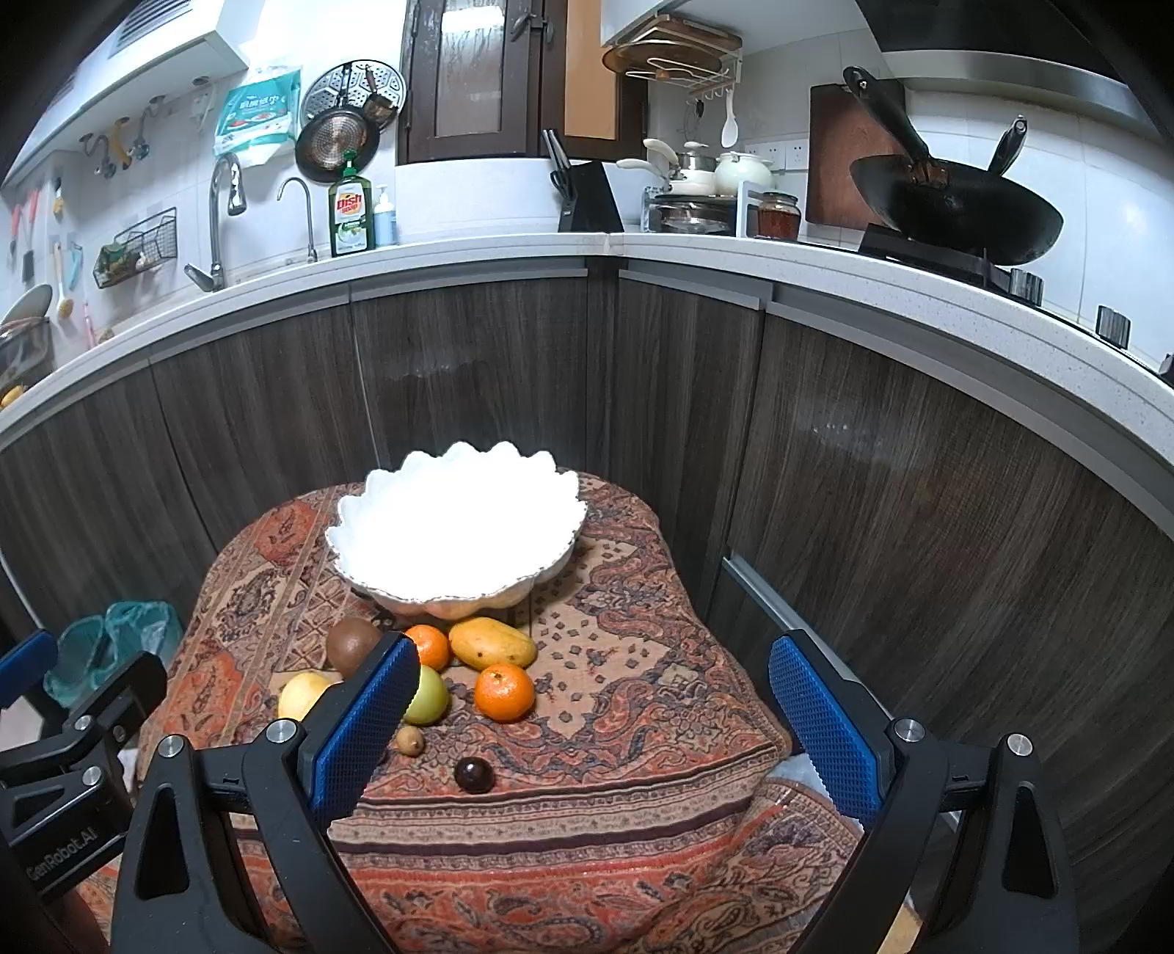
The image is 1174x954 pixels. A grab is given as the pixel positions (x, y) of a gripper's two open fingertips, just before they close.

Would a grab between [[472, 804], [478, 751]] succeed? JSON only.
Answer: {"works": true}

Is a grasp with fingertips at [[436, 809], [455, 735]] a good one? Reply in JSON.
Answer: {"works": false, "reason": "slips"}

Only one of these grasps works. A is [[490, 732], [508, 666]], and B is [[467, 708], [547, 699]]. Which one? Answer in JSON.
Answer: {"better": "B", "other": "blocked"}

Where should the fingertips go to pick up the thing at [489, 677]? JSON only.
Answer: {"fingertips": [[464, 707], [547, 689]]}

